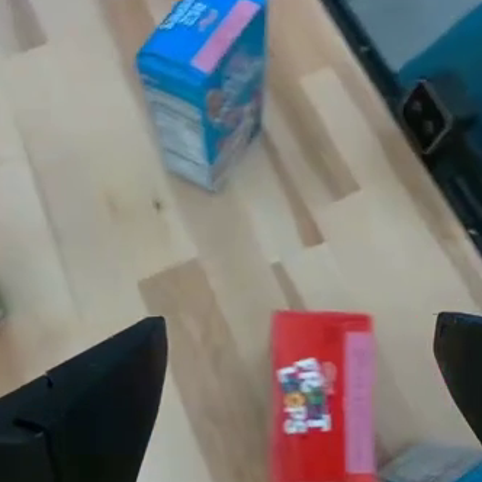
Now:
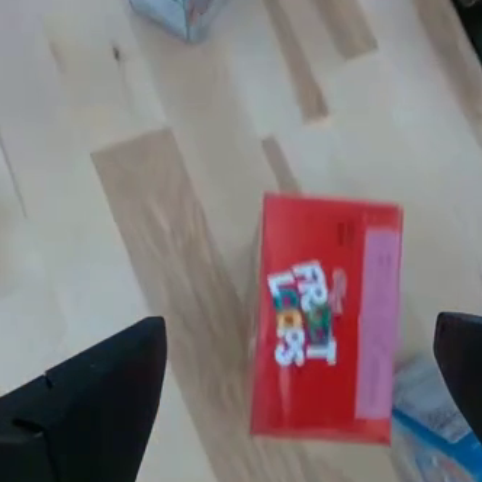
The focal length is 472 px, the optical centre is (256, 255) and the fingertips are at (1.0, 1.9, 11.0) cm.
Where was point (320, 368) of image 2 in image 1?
[318, 434]
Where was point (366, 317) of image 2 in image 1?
[349, 395]
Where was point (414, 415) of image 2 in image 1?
out of view
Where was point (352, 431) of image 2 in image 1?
out of view
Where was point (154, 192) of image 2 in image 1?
[187, 310]
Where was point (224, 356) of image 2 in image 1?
[246, 446]
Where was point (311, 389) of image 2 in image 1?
[312, 451]
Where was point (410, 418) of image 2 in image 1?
out of view
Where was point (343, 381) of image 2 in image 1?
[335, 443]
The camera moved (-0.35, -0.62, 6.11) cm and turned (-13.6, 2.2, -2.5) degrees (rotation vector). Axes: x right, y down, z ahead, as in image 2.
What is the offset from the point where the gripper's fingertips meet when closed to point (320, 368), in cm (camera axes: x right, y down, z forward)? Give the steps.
Match in image 1: (318, 434)
Lens distortion: small
Without the rotation = (318, 434) rotated by (13.6, -2.2, 2.5) degrees = (292, 316)
Disparity in y = 316 - 368 = -52 px
Pixels from centre = 316 - 255 = 61 px
Depth = (focal length × move down - pixels from centre × move ahead) / disparity = (472 × (-0.62) - 61 × 6.11) / (-52) = (-292.64 - 372.71) / (-52) = -665.35 / (-52) = 12.8 cm
Right of the camera = (x - centre x) × depth / focal length = (320 - 256) × 12.8 / 472 = 1.7 cm
Down from the camera = (y - centre y) × depth / focal length = (368 - 255) × 12.8 / 472 = 3.1 cm
Offset = (right, down, depth) - fingertips = (1.7, 3.1, 12.8) - (1.0, 1.9, 11.0) = (0.7, 1.2, 1.8) cm
Between the fingers? maybe
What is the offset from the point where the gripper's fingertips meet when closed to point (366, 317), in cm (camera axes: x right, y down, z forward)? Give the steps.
Match in image 1: (349, 395)
Lens distortion: small
Without the rotation = (349, 395) rotated by (13.6, -2.2, 2.5) degrees = (323, 282)
Disparity in x = 323 - 366 = -43 px
Pixels from centre = 323 - 256 = 67 px
Depth = (focal length × move right - pixels from centre × move ahead) / disparity = (472 × (-0.35) - 67 × 6.11) / (-43) = (-165.2 - 409.37) / (-43) = -574.57 / (-43) = 13.4 cm
Right of the camera = (x - centre x) × depth / focal length = (366 - 256) × 13.4 / 472 = 3.1 cm
Down from the camera = (y - centre y) × depth / focal length = (317 - 255) × 13.4 / 472 = 1.8 cm
Offset = (right, down, depth) - fingertips = (3.1, 1.8, 13.4) - (1.0, 1.9, 11.0) = (2.1, -0.1, 2.4) cm
Between the fingers? no
